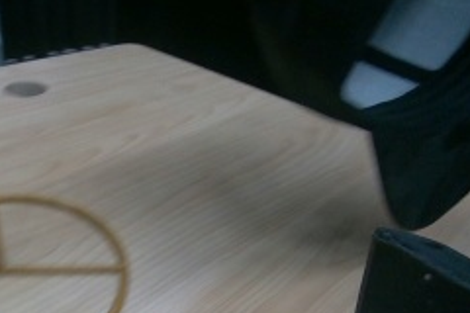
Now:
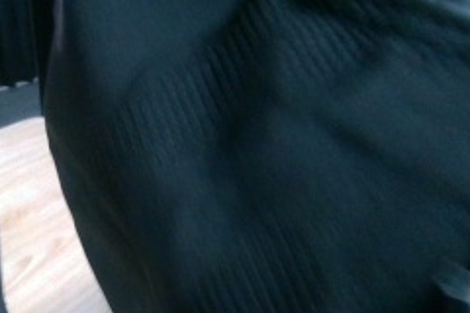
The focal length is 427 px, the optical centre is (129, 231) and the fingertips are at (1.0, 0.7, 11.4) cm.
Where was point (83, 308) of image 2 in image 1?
[185, 171]
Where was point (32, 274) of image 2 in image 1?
[138, 146]
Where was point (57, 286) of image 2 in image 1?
[161, 155]
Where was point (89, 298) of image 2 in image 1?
[191, 165]
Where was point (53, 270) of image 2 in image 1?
[157, 146]
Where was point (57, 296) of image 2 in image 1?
[161, 161]
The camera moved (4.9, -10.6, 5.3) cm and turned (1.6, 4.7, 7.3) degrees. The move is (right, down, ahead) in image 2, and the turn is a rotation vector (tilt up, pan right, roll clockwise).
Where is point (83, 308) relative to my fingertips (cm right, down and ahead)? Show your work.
In image 1: (185, 171)
Lens distortion: small
Corrected for the turn = (185, 171) rotated by (-1.6, -4.7, -7.3) degrees = (142, 179)
Disparity in y = 179 - 308 = -129 px
Pixels from centre = 179 - 231 = -52 px
Depth = (focal length × move down - pixels from centre × move ahead) / disparity = (427 × (-10.6) - (-52) × 5.3) / (-129) = (-4526.2 - (-275.6)) / (-129) = -4250.6 / (-129) = 33.0 cm
Right of the camera = (x - centre x) × depth / focal length = (83 - 129) × 33.0 / 427 = -3.6 cm
Down from the camera = (y - centre y) × depth / focal length = (308 - 231) × 33.0 / 427 = 6.0 cm
From the fingertips = (right, down, depth) - fingertips = (-3.6, 6.0, 33.0) - (1.0, 0.7, 11.4) = (-4.6, 5.3, 21.6) cm
Between the fingers? no
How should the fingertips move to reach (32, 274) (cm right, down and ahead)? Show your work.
In image 1: (138, 146)
Lens distortion: small
Corrected for the turn = (138, 146) rotated by (-1.6, -4.7, -7.3) degrees = (93, 160)
Disparity in y = 160 - 274 = -114 px
Pixels from centre = 160 - 231 = -71 px
Depth = (focal length × move down - pixels from centre × move ahead) / disparity = (427 × (-10.6) - (-71) × 5.3) / (-114) = (-4526.2 - (-376.3)) / (-114) = -4149.9 / (-114) = 36.4 cm
Right of the camera = (x - centre x) × depth / focal length = (32 - 129) × 36.4 / 427 = -8.3 cm
Down from the camera = (y - centre y) × depth / focal length = (274 - 231) × 36.4 / 427 = 3.7 cm
From the fingertips = (right, down, depth) - fingertips = (-8.3, 3.7, 36.4) - (1.0, 0.7, 11.4) = (-9.3, 3.0, 25.0) cm
Between the fingers? no
